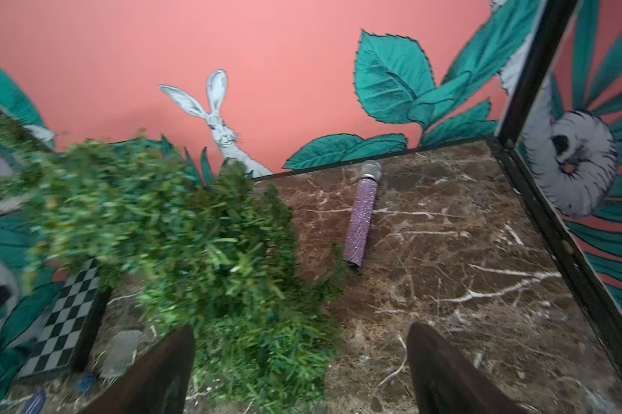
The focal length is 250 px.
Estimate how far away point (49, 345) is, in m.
0.563
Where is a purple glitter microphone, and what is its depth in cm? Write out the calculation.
Position in the image: (362, 210)
Endpoints: (350, 265), (373, 160)
Size in pixels = √((373 - 350)² + (265 - 160)²) = 107 px
Actual size ≈ 22.9 cm
Distance from the camera = focal length · actual size / size in pixels = 250 · 22.9 / 107 = 53.5 cm
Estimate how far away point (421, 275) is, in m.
0.435
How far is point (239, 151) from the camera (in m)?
0.697
